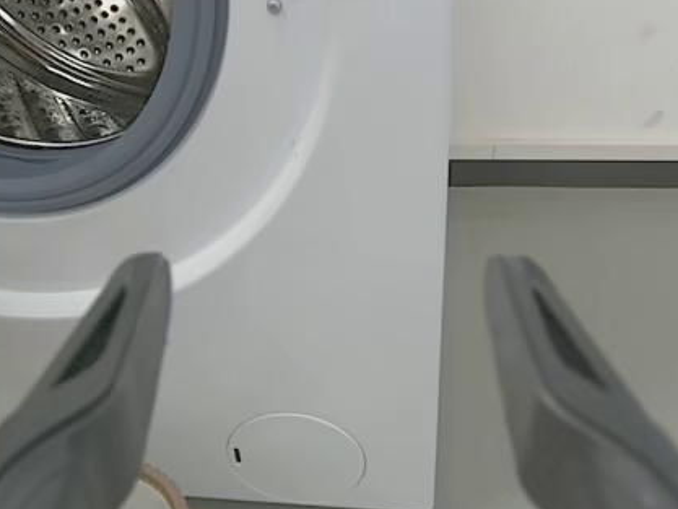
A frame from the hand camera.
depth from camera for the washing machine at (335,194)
Approx. 19.8 inches.
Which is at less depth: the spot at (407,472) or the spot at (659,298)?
The spot at (407,472).
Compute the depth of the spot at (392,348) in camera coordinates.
Approx. 22.6 inches.
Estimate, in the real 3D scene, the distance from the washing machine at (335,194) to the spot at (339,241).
Approx. 1.4 inches.
